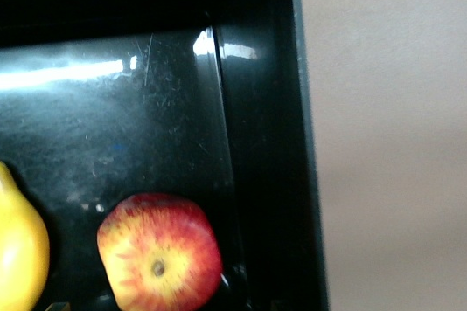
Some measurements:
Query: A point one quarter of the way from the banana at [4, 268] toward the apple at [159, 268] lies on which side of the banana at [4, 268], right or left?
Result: right
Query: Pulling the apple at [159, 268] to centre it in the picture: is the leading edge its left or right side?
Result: right
